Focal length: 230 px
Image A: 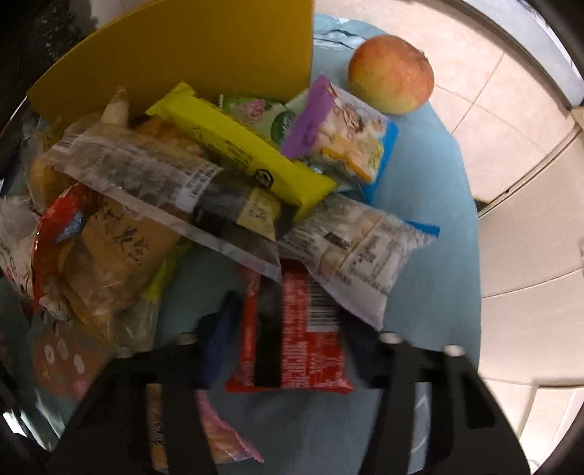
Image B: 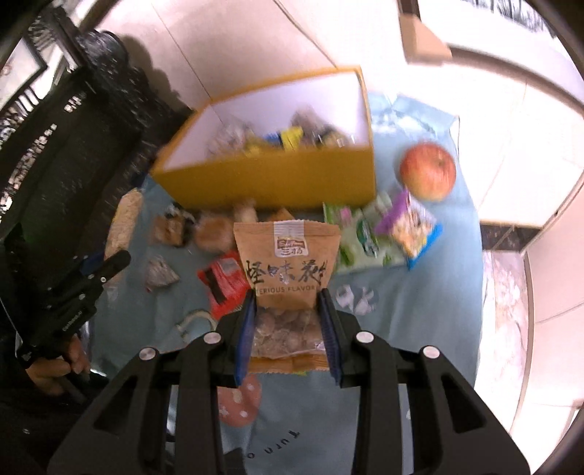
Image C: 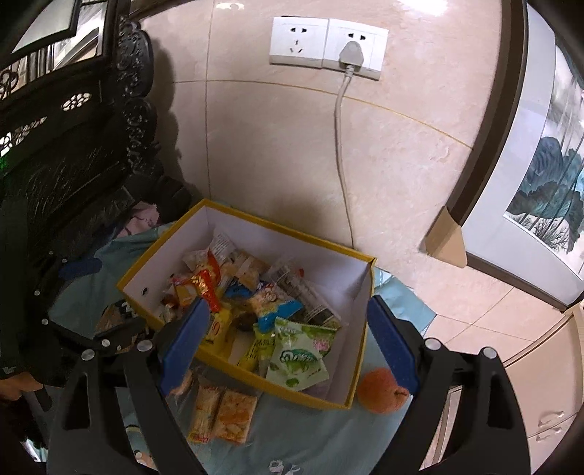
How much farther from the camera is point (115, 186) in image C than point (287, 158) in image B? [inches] 7.5in
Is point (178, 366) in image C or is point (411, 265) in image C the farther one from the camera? point (411, 265) in image C
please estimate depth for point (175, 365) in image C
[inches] approx. 2.6in
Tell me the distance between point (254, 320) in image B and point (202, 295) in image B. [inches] approx. 9.3in
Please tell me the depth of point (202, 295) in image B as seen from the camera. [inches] approx. 12.2in
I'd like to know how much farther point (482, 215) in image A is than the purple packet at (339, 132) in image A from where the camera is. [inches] approx. 26.1in
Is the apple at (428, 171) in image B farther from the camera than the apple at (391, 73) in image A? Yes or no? yes
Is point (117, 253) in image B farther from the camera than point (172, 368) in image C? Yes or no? yes
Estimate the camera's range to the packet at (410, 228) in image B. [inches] approx. 8.9in
